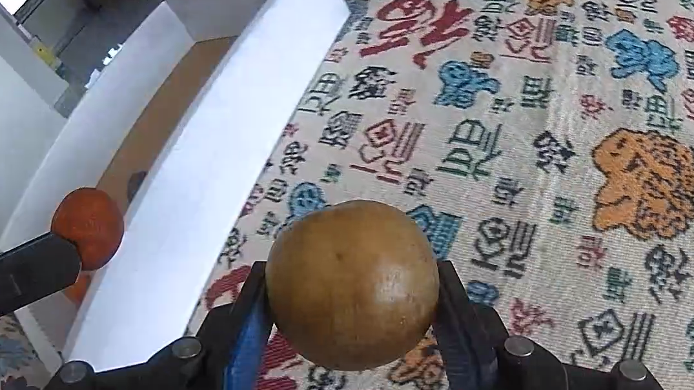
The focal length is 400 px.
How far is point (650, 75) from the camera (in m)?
0.261
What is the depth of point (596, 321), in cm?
19.2
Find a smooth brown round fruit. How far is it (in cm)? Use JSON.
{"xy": [349, 274], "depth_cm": 9.8}
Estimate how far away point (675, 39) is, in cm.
26.7
